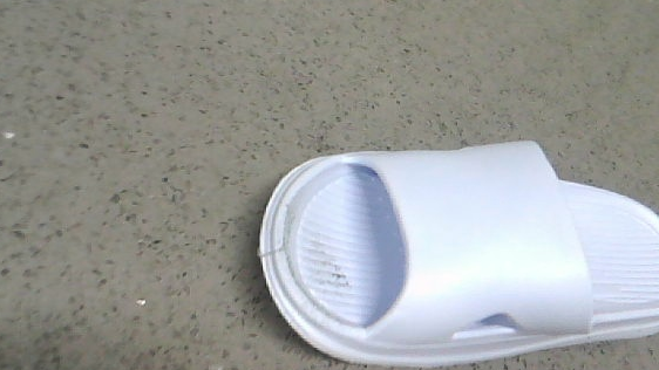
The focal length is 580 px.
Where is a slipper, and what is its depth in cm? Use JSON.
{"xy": [406, 257], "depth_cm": 21.7}
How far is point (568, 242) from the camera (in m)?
0.234
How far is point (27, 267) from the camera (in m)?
0.197
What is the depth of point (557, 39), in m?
0.421
